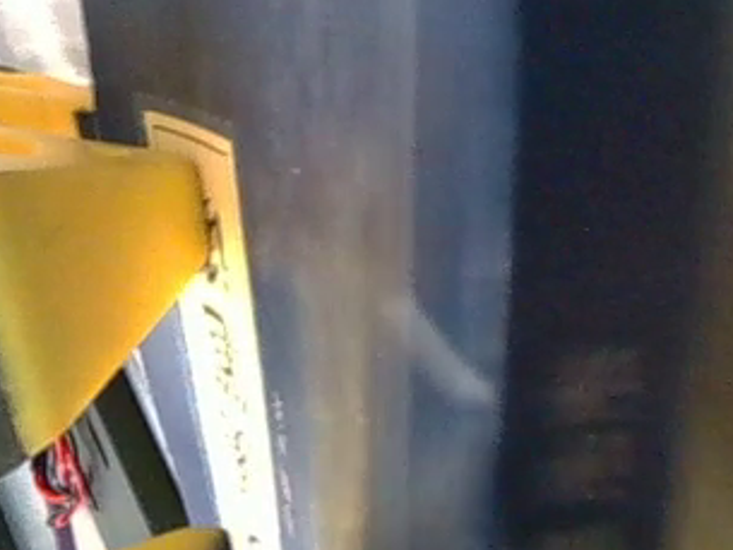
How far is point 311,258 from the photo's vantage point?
0.110 m

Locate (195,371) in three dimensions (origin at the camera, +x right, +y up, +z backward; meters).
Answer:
(-0.029, -0.016, -0.163)

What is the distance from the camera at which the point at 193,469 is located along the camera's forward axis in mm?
186

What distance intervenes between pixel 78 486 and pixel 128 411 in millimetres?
68

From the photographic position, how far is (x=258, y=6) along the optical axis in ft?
0.336

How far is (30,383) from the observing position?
10.6cm

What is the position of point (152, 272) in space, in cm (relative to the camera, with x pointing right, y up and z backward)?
(-2.7, 0.0, -11.9)

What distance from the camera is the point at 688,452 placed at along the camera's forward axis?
80mm

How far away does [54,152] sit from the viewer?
111 mm

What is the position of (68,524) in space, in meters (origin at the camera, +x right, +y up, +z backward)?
(-0.101, -0.084, -0.321)

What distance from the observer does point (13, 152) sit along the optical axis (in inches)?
4.37

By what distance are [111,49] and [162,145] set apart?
0.022m

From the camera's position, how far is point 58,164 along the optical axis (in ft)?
0.343

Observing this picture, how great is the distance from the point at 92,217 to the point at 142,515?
0.139 m

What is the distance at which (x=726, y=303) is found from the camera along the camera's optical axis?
71 mm
